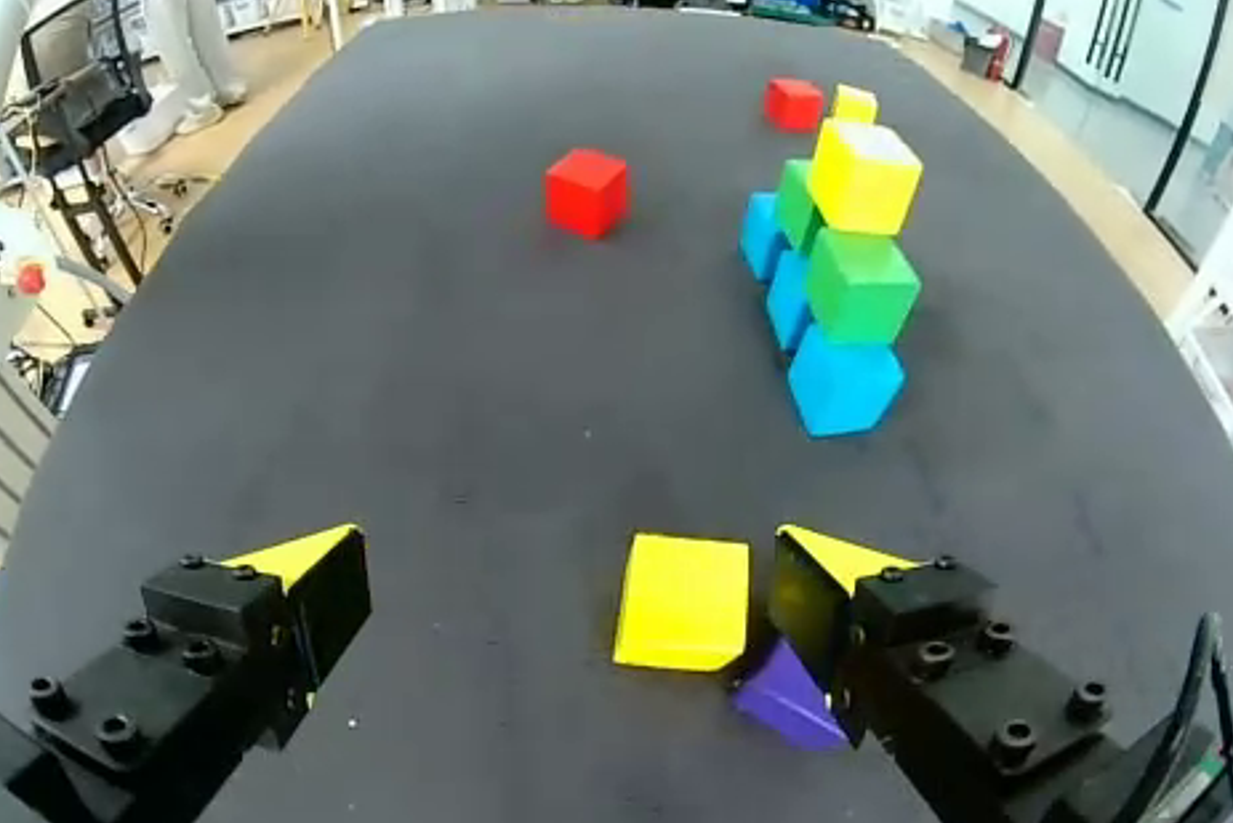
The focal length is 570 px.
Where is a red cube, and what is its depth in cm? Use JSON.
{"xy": [587, 185], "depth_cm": 25.1}
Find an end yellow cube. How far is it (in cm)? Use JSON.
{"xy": [853, 105], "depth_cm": 35.8}
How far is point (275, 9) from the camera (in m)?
3.197
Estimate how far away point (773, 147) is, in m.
0.347
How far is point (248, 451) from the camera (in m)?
0.182
